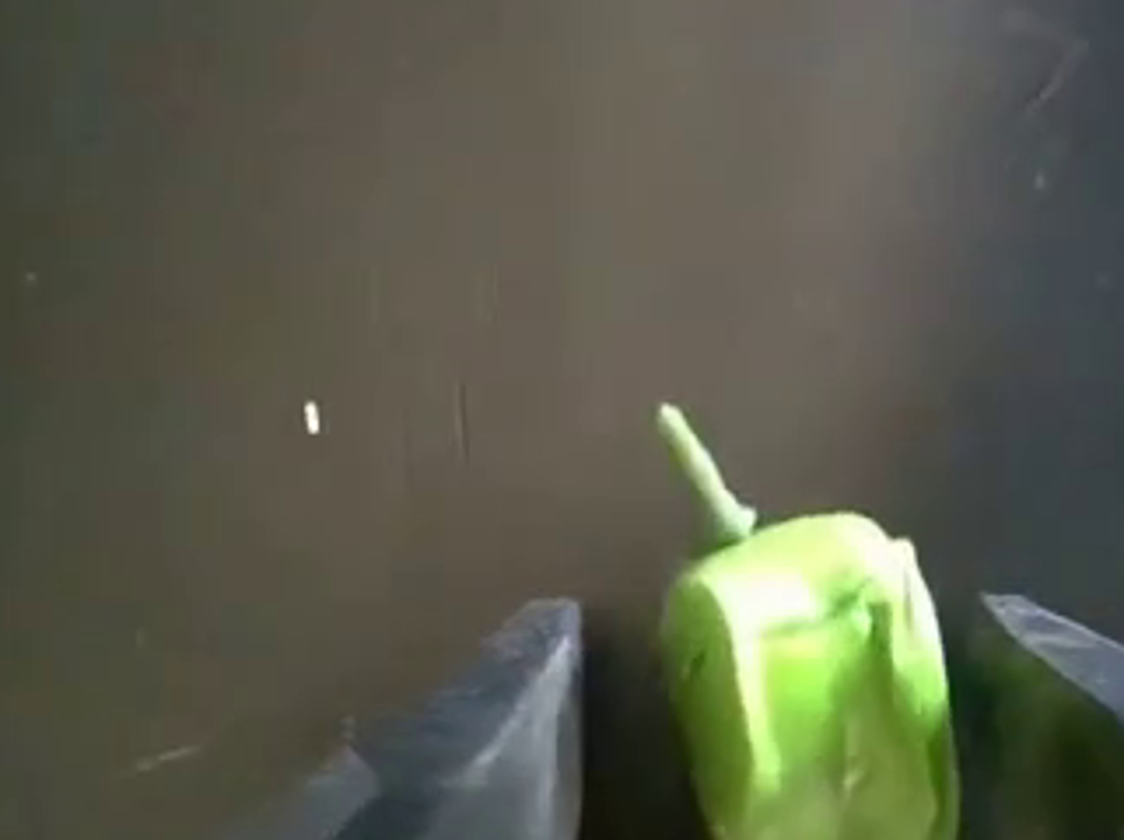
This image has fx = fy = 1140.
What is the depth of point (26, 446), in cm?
12.8
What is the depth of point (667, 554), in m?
0.122
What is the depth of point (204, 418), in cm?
12.7
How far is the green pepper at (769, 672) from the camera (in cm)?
10.4
